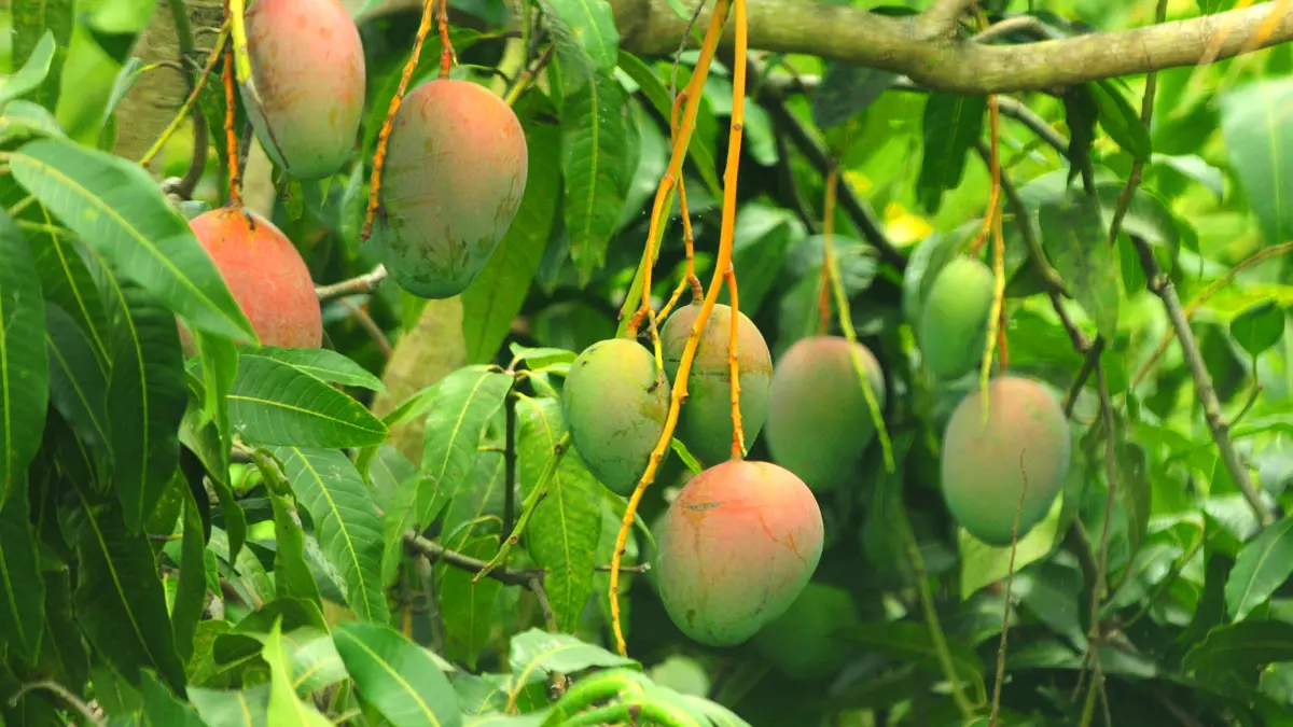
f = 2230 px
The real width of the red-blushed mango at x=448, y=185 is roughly 3 inches.
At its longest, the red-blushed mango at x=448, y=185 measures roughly 4 inches.
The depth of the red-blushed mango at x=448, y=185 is 44 inches.
